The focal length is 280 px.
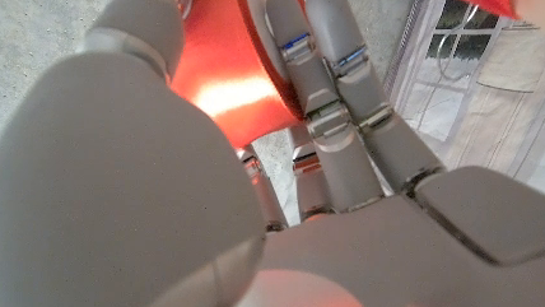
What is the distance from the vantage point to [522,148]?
0.538 m

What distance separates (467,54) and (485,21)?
0.221 ft

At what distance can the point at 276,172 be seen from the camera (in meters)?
0.992

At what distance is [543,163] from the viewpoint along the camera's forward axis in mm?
506

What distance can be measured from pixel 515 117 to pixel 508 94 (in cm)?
4.6

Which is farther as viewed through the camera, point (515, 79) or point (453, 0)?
point (453, 0)

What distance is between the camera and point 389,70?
0.968 m

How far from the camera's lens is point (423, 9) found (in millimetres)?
813

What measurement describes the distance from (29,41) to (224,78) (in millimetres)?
832

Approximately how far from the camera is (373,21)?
0.895 meters

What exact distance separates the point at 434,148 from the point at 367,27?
16.12 inches

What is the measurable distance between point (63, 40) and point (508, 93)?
1004 mm

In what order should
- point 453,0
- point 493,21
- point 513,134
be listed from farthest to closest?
point 453,0 → point 493,21 → point 513,134

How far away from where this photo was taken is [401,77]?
858mm

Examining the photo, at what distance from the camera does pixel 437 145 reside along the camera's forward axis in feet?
2.325

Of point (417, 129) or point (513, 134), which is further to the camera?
point (417, 129)

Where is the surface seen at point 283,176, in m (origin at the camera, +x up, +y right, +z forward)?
(-0.074, 0.036, 1.004)

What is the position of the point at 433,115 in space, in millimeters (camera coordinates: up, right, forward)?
(89, 404, 731)

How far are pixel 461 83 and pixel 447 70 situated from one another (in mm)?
57

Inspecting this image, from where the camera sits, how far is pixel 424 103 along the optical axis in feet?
2.503

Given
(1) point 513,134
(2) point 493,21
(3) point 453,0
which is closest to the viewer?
(1) point 513,134

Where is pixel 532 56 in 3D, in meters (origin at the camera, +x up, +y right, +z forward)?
(0.165, 0.480, 0.544)
